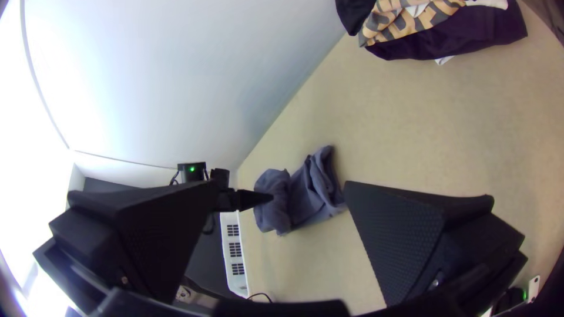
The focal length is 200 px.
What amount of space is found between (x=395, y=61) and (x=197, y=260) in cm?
180.6

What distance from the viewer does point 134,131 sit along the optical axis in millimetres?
837

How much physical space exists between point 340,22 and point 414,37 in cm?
37.3

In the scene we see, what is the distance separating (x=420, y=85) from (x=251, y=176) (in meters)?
0.740

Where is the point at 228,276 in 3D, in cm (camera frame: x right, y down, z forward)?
(-34.3, 90.1, 101.1)

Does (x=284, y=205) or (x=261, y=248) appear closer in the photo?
(x=284, y=205)

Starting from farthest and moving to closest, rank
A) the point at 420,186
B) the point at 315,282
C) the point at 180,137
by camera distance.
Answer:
the point at 180,137 → the point at 315,282 → the point at 420,186

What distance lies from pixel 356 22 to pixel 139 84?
753 millimetres

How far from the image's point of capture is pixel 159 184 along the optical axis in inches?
55.91

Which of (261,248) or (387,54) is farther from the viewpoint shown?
(261,248)

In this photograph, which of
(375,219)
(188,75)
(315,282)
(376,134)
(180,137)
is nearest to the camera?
(375,219)

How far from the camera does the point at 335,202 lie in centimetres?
40.6

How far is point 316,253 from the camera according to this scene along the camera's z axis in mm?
437

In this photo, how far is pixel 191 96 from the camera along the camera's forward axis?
2.401 feet

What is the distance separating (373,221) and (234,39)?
0.623 metres

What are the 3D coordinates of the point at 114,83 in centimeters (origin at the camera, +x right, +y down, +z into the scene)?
(-66.1, -20.3, 56.8)

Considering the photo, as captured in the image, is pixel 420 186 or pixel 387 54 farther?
pixel 387 54

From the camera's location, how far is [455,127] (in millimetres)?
222

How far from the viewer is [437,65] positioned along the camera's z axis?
0.825ft

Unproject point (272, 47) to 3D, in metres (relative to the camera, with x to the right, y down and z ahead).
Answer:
(-0.033, -0.285, 0.616)

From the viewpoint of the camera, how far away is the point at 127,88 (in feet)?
2.012

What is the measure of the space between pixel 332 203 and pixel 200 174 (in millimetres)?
301

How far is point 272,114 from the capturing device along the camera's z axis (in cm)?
90.7
